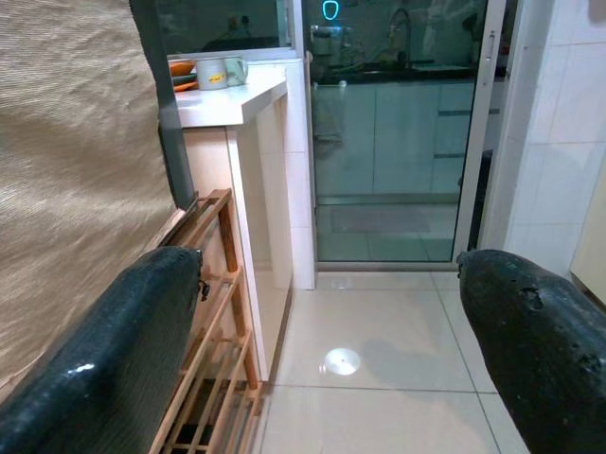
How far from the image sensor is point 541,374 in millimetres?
68

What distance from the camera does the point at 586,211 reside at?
41.77 inches

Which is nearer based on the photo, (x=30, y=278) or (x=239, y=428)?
(x=30, y=278)

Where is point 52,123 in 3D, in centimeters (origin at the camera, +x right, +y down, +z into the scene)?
(-20.7, -8.3, 31.5)

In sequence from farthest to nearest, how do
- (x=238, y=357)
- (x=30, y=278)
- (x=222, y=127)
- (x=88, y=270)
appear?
(x=238, y=357), (x=222, y=127), (x=88, y=270), (x=30, y=278)

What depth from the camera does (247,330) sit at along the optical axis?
0.87 m

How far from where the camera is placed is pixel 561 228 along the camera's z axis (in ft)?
3.58

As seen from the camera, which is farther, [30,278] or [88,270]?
[88,270]

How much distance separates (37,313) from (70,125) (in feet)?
0.53

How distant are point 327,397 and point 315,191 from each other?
69.2 centimetres

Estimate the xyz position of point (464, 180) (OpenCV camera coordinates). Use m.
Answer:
(0.515, -0.137, 1.202)

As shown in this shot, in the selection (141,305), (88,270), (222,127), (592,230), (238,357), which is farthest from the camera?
(592,230)

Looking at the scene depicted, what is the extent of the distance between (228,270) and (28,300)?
1.675ft

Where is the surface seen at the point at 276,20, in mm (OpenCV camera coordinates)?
(-71, -562, 1049)

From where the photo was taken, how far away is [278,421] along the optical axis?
905mm

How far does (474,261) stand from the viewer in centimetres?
9.2

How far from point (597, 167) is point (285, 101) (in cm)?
86.3

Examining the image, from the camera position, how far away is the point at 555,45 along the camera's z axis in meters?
0.93

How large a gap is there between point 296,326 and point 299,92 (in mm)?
687

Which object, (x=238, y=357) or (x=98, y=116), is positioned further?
(x=238, y=357)

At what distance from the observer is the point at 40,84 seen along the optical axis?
303 millimetres

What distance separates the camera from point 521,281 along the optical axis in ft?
0.24

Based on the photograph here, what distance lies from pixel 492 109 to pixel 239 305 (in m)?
0.91
